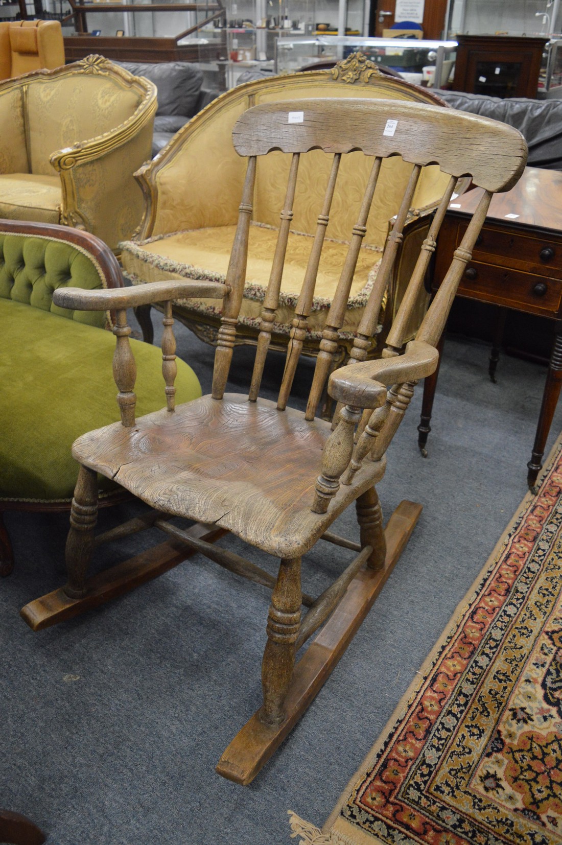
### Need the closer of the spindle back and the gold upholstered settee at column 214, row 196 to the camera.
the spindle back

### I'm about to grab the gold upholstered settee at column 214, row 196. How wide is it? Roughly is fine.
1.0 m

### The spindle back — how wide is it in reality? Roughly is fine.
0.5 m

